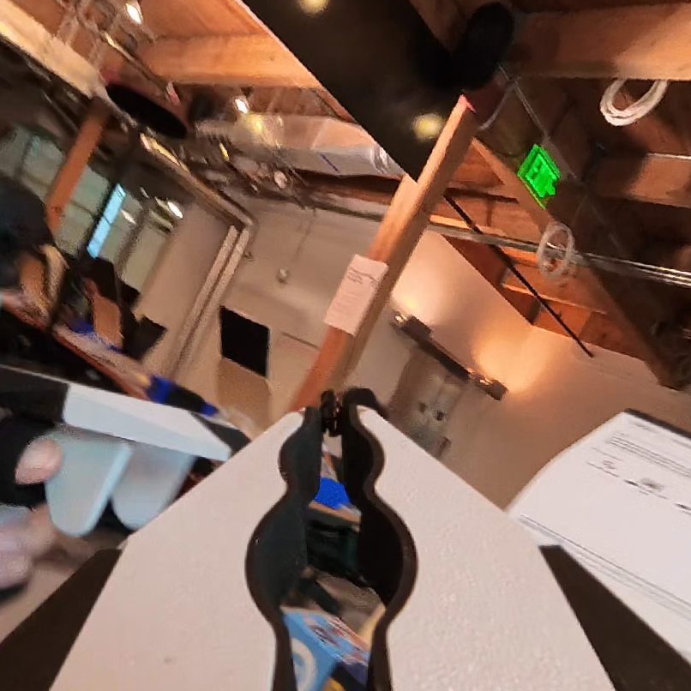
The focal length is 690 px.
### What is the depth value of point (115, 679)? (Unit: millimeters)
It's 70 mm away.

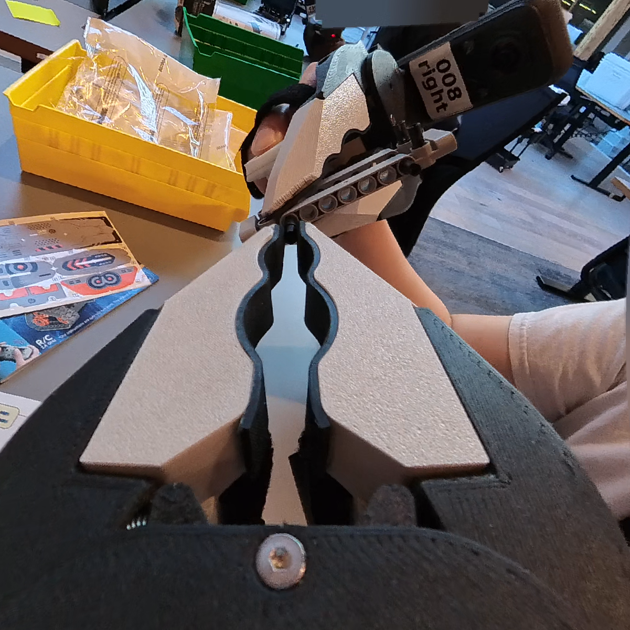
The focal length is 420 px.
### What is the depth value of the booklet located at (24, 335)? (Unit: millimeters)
It's 365 mm away.

